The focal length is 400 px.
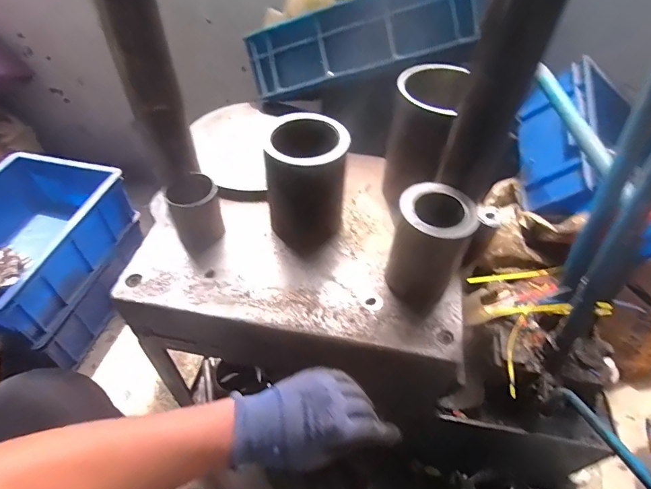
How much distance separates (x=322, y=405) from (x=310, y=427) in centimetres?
2.3

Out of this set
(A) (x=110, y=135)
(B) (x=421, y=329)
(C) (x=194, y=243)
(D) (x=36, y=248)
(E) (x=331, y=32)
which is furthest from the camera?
(A) (x=110, y=135)

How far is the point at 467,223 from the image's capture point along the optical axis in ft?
1.453

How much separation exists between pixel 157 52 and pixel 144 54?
1.5 centimetres

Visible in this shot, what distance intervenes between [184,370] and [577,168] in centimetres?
88.7

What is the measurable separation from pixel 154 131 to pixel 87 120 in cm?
110.5

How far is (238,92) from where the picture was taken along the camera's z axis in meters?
1.098

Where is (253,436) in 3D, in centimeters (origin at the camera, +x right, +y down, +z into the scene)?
(-7.0, 18.5, 38.6)

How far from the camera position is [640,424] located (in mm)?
862

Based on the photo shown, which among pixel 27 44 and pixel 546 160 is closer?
pixel 546 160

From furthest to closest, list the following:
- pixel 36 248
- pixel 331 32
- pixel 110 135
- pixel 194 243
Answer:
pixel 110 135 → pixel 36 248 → pixel 331 32 → pixel 194 243

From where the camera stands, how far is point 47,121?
130.9 centimetres

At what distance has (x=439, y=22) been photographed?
646mm

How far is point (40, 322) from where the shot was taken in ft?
2.607

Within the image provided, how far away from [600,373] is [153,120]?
2.259ft

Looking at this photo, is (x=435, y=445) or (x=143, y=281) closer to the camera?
(x=143, y=281)

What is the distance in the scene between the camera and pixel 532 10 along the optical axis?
0.354 meters

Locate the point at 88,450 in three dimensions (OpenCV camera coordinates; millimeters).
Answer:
(-200, 174, 338)

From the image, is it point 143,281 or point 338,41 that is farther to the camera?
point 338,41

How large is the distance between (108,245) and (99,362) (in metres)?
0.271

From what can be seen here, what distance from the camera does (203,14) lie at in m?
0.864

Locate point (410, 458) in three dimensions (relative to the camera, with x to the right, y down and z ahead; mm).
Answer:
(160, 399, 744)

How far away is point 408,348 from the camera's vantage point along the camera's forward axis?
1.618 feet
